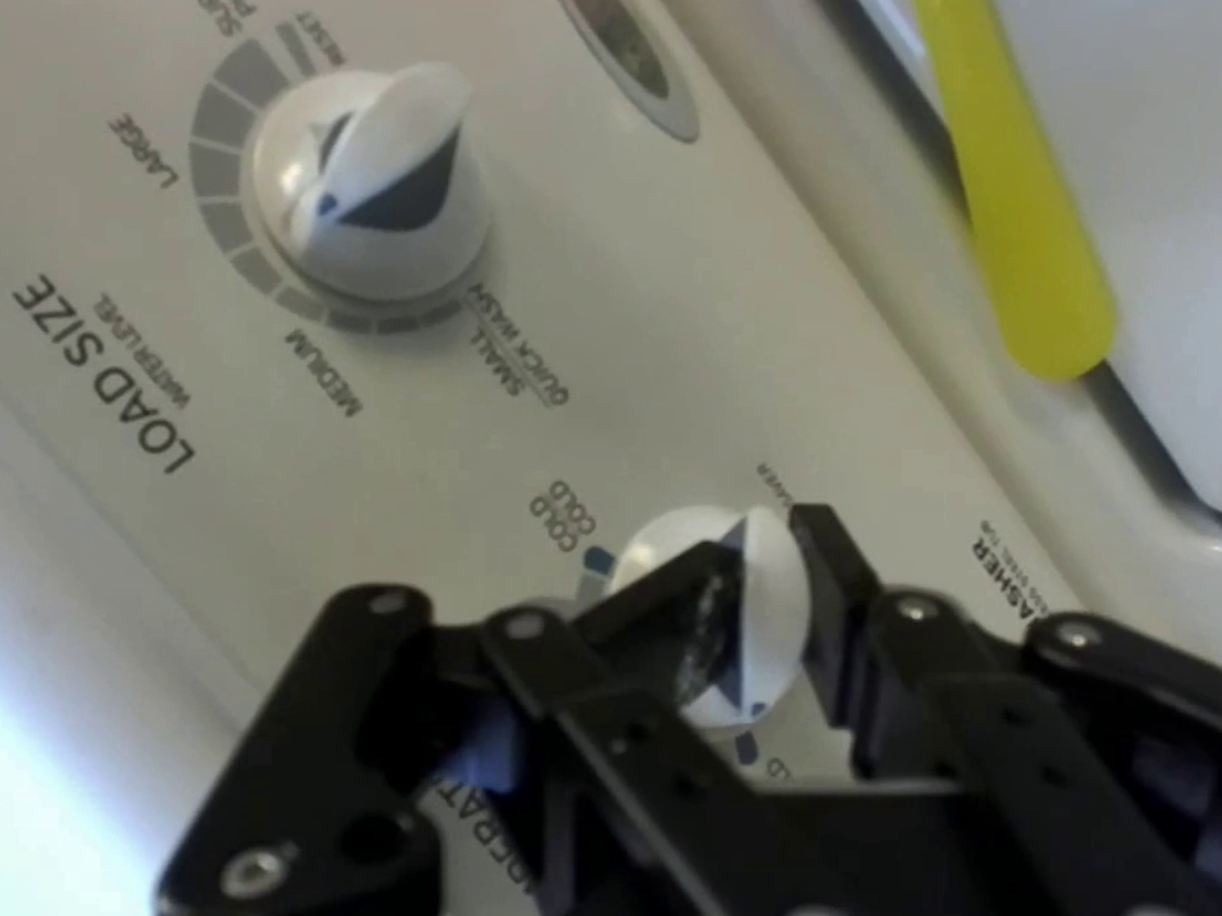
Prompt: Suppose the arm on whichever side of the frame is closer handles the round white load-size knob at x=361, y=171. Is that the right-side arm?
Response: No.

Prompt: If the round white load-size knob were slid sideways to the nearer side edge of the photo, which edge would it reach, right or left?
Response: Left.

